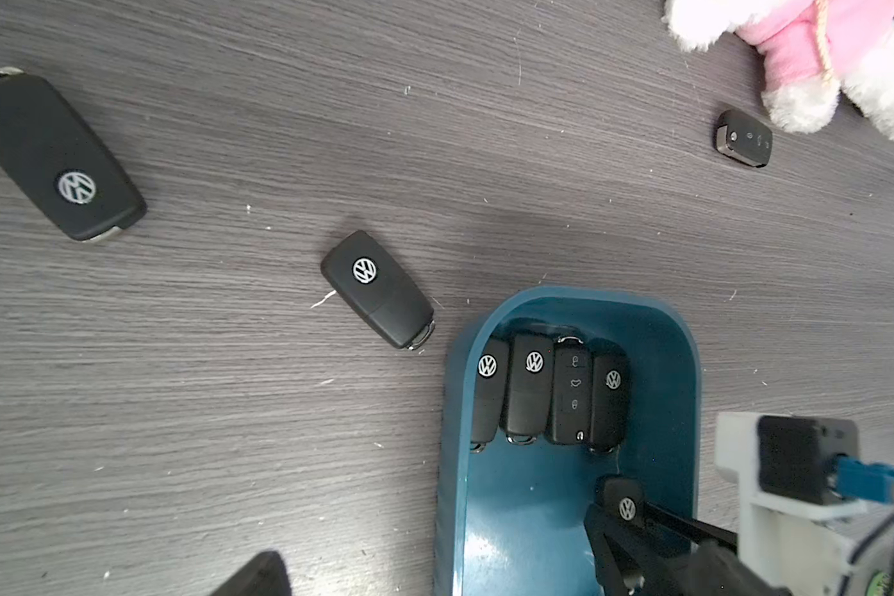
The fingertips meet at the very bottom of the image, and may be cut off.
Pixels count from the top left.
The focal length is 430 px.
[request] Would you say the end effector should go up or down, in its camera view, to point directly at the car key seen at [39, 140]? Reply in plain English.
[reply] In my own camera frame, to point at the car key seen at [39, 140] I have to go up.
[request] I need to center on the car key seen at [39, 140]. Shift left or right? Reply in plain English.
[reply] To line up with the car key seen at [39, 140], the gripper must shift left.
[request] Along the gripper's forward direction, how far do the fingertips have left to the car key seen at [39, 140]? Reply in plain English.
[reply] Only counting the approach direction, the car key seen at [39, 140] is forward of the fingertip plane by 13.3 centimeters.
